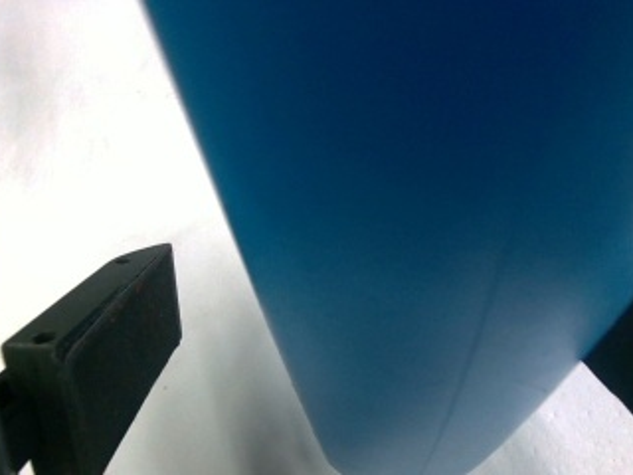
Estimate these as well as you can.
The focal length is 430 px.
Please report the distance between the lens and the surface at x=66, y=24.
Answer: 10.5 in
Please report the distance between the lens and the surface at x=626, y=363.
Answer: 2.9 in
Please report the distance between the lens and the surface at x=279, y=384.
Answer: 4.8 in
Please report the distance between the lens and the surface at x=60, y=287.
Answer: 5.9 in
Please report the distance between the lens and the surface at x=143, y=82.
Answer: 8.7 in
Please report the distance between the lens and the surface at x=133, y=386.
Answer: 3.0 in
